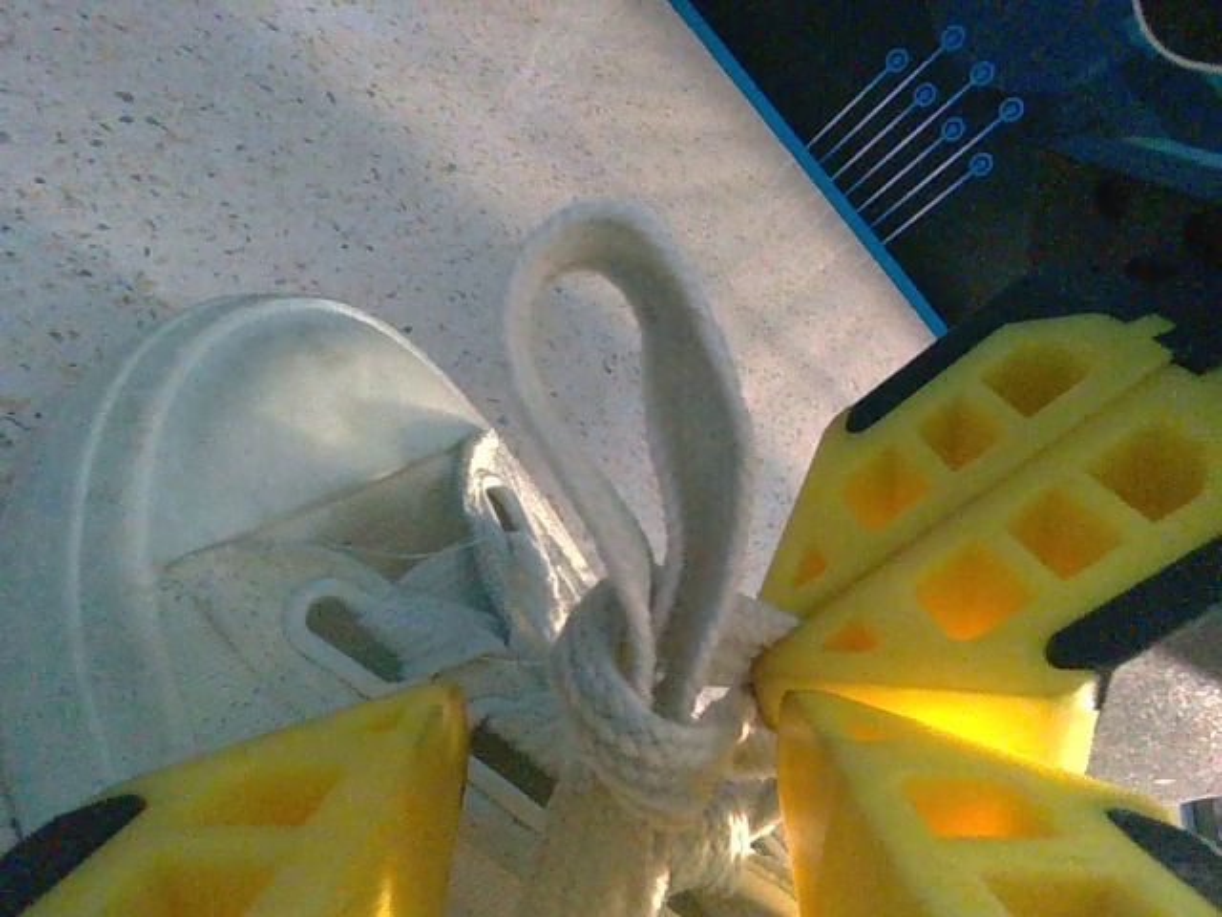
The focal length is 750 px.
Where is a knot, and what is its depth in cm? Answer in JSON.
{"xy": [663, 765], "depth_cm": 8.2}
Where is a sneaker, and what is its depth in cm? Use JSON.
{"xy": [270, 526], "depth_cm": 11.3}
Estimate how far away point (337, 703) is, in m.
0.104
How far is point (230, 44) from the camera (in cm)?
24.0
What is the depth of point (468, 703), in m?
0.106
